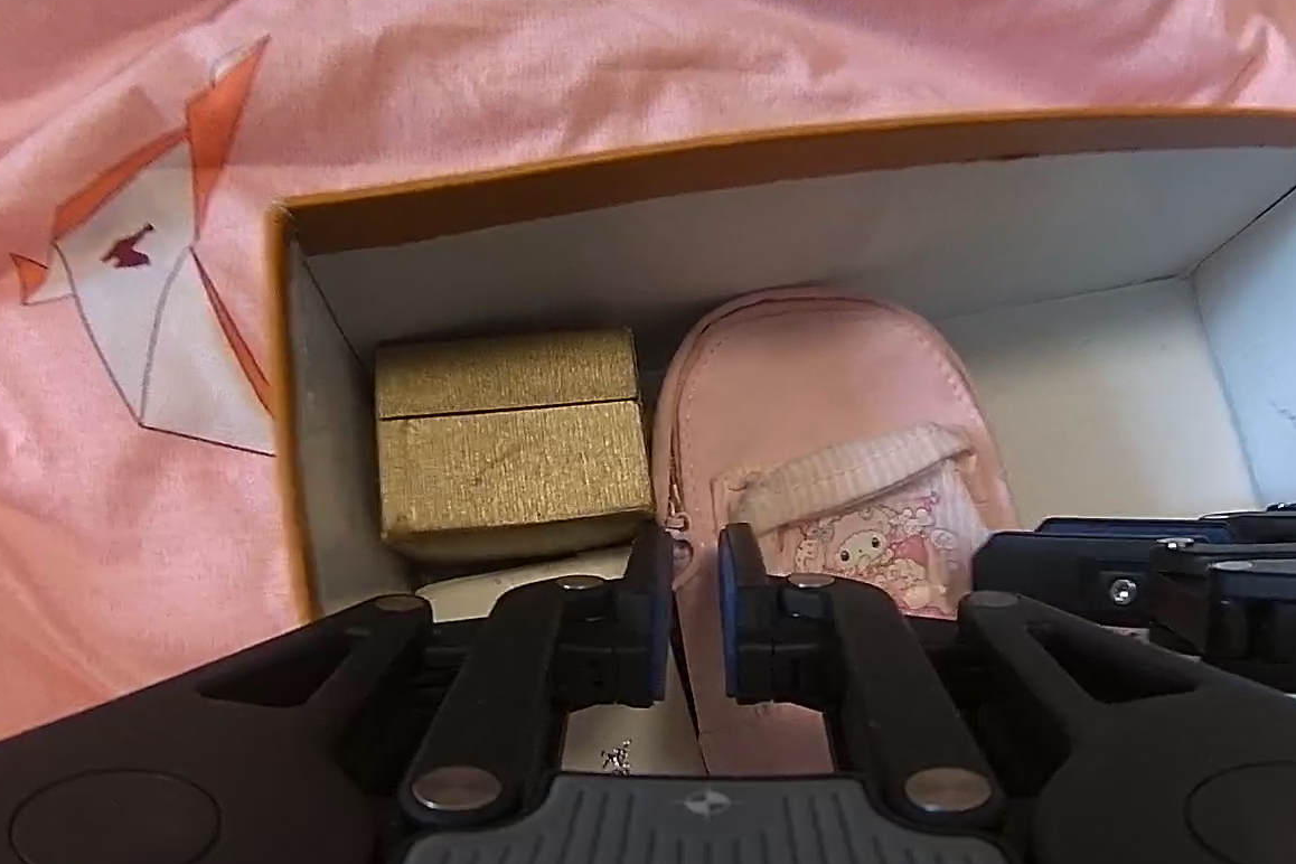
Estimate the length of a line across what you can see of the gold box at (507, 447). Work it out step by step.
Physical size ≈ 5.7 cm
Opposite edges: (378, 457), (644, 438)
Apparent size = √((644 - 378)² + (457 - 438)²) = 267 px
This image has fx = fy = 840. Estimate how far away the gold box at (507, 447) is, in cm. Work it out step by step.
Distance = focal length · physical size / apparent size = 840 · 5.7 / 267 = 17.9 cm
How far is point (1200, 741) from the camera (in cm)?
5.8
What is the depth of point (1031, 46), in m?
0.307
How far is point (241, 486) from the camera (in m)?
0.196
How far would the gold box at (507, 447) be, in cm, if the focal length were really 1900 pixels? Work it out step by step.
Distance = focal length · physical size / apparent size = 1900 · 5.7 / 267 = 40.6 cm
